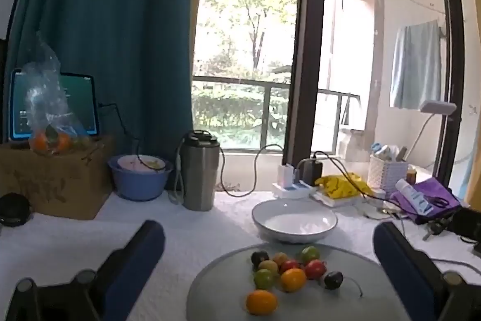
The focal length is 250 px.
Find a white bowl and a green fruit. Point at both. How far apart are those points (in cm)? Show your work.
White bowl: pixel (287, 220), depth: about 53.6 cm
Green fruit: pixel (264, 278), depth: about 31.7 cm
Gap across the image: about 5.5 cm
Depth gap = 53.6 - 31.7 = 21.9 cm
Straight-line distance = sqrt(gap across the image^2 + depth gap^2) = sqrt(5.5^2 + 21.9^2) = 22.6 cm
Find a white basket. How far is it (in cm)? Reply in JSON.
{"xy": [384, 173], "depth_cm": 67.2}
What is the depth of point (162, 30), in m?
0.504
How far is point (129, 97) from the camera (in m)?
0.602
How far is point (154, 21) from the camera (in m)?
0.508
